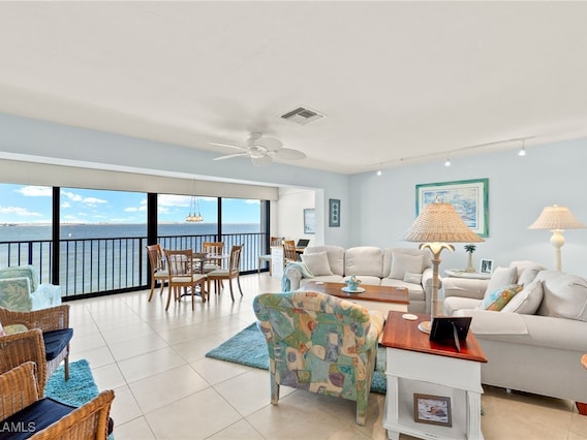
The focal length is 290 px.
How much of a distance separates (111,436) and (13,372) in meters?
0.82

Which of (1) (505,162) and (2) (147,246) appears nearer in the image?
(1) (505,162)

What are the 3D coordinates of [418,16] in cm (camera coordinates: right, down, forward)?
(64, -105, 147)

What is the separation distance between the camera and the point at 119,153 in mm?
3551

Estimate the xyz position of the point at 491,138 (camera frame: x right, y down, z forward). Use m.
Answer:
(2.53, -1.04, 3.64)

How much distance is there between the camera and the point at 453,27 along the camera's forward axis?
1.56 metres

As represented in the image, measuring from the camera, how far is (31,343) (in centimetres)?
188

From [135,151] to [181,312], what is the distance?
2352 millimetres

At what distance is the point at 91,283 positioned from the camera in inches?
209

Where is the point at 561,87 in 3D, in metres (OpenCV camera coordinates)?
(2.12, -1.05, 2.25)

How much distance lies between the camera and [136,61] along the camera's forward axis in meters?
1.91

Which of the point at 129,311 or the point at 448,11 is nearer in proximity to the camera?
the point at 448,11

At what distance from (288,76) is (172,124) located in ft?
5.57

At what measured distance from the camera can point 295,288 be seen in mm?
4266

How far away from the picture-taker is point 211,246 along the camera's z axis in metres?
5.98

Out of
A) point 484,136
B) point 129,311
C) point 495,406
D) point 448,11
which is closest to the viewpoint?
point 448,11

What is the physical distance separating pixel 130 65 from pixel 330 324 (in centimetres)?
219

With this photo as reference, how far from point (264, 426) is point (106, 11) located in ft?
8.39

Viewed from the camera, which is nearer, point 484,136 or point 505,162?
point 484,136

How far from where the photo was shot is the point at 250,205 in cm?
762

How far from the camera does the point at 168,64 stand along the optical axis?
1958 mm

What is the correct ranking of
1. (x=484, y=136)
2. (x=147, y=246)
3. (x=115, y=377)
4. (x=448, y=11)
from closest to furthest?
(x=448, y=11), (x=115, y=377), (x=484, y=136), (x=147, y=246)

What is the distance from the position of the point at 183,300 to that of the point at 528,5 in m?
5.33
